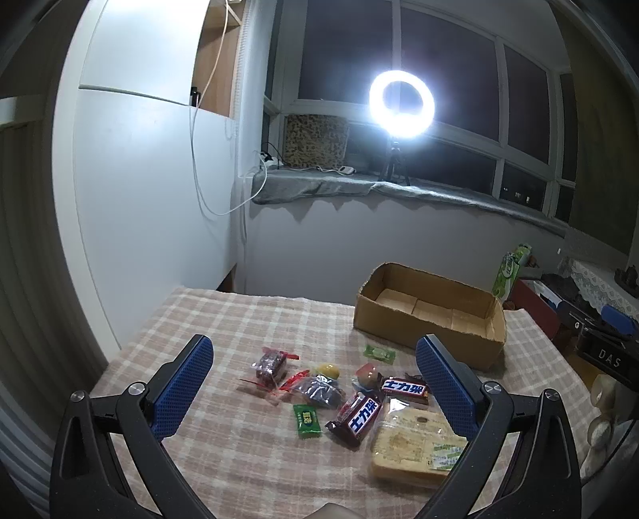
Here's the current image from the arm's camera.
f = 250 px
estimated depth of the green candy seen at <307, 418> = 23.7 centimeters.
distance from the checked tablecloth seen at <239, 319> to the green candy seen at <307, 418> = 21.8 centimeters.
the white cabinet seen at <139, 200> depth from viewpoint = 32.7 centimeters.
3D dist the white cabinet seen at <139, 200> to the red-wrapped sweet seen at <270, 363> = 33.6 centimeters.
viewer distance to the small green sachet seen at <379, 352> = 34.5 centimeters.
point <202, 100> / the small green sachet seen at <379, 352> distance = 88.9 centimeters.
